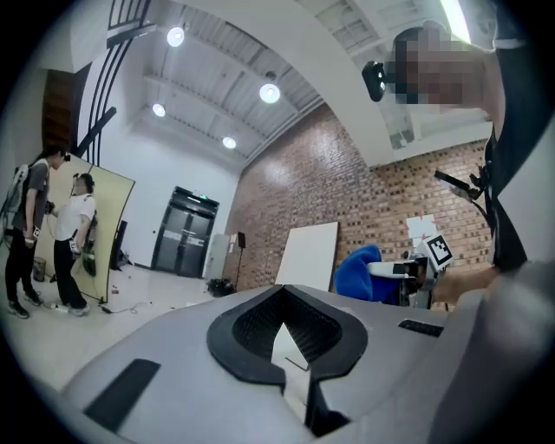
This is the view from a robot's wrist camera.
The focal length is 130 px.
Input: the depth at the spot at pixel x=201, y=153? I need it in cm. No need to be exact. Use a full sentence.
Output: The spot at pixel x=201, y=153 has a depth from the camera of 508 cm.
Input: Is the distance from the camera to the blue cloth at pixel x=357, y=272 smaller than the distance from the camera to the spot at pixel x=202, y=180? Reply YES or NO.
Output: YES
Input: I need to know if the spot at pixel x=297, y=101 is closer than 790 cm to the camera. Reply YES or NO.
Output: YES
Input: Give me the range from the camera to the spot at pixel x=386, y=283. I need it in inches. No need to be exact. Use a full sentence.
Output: The z-distance from the camera to the spot at pixel x=386, y=283 is 8 in.
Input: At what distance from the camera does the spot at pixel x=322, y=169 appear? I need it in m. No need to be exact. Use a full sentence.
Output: Relative to the camera, the spot at pixel x=322, y=169 sits at a depth of 2.31 m.
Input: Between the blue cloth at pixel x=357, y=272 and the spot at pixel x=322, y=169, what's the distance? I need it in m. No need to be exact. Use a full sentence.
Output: A straight line from the blue cloth at pixel x=357, y=272 to the spot at pixel x=322, y=169 would be 2.43 m long.
